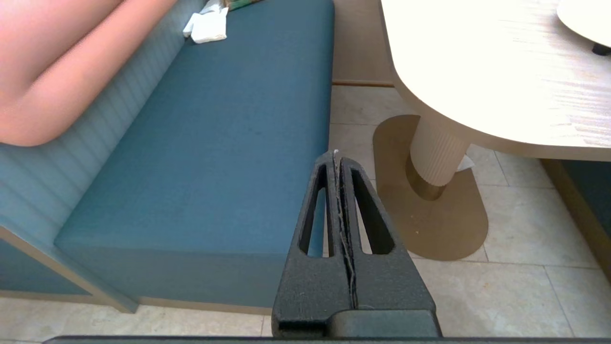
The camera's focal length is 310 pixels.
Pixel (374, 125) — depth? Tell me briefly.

149.8 cm, roughly.

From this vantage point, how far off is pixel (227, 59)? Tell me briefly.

About 97.9 cm.

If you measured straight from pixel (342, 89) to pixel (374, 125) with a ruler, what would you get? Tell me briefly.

~32.4 cm

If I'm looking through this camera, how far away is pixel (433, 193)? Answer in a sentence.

Pixel (433, 193) sits about 117.1 cm away.

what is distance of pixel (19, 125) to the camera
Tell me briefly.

47.7 cm, roughly.

